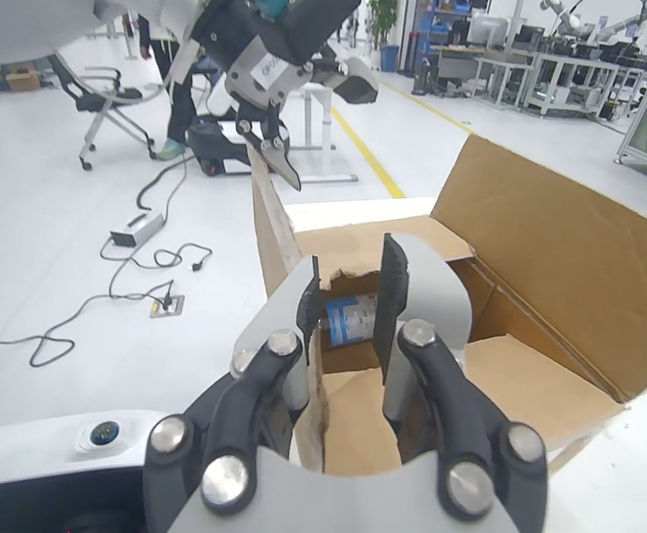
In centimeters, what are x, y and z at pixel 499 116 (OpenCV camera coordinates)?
(235.0, -203.3, 407.4)

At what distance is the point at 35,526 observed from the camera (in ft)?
1.73

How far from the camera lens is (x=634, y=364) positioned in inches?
8.43

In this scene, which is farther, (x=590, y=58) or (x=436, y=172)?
(x=590, y=58)

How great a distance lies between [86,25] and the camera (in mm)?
277

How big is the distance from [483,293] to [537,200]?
0.12 m

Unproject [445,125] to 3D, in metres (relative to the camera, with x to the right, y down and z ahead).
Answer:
(1.400, -1.645, 3.618)

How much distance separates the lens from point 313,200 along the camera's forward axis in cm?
211.7

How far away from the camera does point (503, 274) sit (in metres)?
0.33

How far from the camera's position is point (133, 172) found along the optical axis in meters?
2.29

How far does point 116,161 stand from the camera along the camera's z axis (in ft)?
7.89

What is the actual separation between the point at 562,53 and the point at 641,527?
5.61m

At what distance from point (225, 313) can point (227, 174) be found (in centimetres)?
135.1

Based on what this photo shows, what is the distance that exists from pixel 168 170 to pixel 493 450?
2.64m

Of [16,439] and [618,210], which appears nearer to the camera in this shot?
[618,210]

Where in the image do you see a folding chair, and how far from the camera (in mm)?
[103,95], 2096 mm

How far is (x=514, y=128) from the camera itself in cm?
363.1

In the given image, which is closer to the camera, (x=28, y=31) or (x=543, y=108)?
(x=28, y=31)
